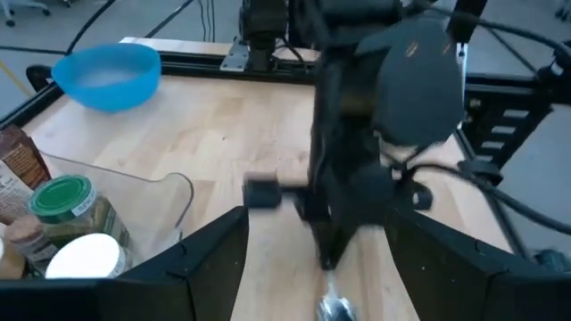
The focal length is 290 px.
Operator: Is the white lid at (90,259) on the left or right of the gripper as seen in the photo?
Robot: left
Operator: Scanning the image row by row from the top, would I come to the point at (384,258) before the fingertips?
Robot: no
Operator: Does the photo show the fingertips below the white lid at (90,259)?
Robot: no
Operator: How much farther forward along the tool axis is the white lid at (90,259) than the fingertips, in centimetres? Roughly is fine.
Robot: 6
